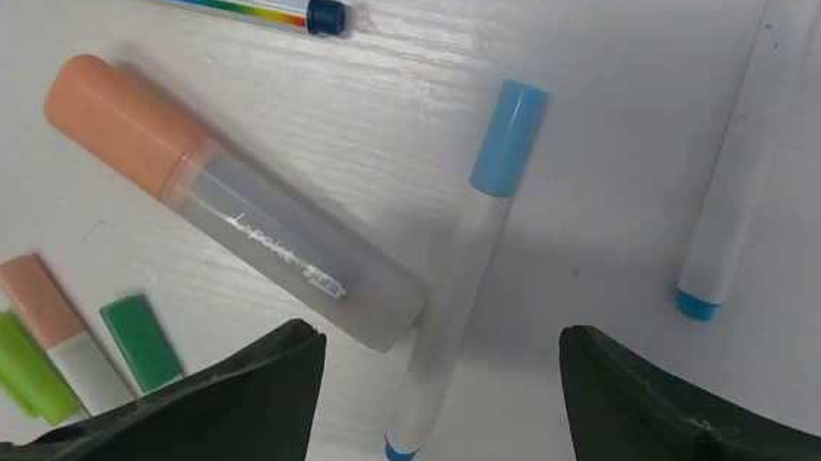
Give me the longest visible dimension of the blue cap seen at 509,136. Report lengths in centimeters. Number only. 3.0
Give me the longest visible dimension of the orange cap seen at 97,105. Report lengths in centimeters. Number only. 4.0
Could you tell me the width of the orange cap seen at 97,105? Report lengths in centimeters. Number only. 2.3
